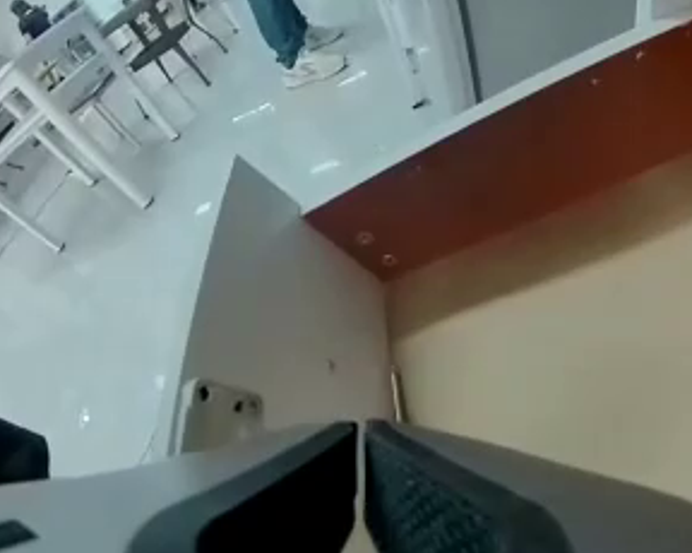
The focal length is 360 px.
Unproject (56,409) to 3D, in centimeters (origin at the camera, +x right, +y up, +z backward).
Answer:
(-101.8, -48.5, -107.1)

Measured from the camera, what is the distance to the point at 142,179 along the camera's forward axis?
160.3cm

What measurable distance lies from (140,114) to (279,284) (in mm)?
2582

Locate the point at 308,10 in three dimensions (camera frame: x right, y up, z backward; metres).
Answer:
(-0.272, 1.786, -2.083)

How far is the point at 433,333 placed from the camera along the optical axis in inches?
9.75

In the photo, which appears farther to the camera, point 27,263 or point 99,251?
point 27,263

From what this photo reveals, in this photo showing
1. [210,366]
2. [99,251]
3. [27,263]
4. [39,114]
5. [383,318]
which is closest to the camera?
[210,366]

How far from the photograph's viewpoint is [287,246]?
0.695 feet

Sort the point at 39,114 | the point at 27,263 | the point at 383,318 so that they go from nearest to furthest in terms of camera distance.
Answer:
the point at 383,318
the point at 39,114
the point at 27,263

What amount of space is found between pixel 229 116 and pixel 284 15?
544mm

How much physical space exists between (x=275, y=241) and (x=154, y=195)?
5.025ft

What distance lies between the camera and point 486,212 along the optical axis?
22.6 centimetres

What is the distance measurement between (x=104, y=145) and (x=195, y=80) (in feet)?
2.44

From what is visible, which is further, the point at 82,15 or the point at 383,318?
the point at 82,15

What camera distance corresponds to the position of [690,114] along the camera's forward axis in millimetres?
150

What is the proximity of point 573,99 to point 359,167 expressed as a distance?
3.170ft

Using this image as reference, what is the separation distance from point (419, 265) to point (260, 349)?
0.15 meters

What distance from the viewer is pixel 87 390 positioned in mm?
1054

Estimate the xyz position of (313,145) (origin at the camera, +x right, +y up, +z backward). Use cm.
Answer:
(-11.8, 46.4, -123.2)

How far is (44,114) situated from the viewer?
102.5cm

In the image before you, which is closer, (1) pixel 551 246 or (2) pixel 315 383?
(2) pixel 315 383

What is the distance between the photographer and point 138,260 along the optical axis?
4.184ft

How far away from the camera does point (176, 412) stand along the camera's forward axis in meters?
0.13
